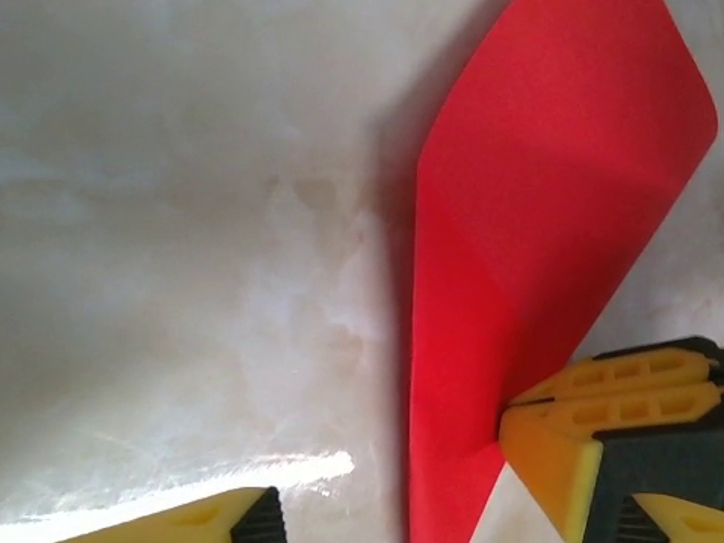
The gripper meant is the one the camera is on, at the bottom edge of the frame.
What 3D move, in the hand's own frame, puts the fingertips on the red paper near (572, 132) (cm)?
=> Go 4 cm right, 4 cm up and 12 cm forward.
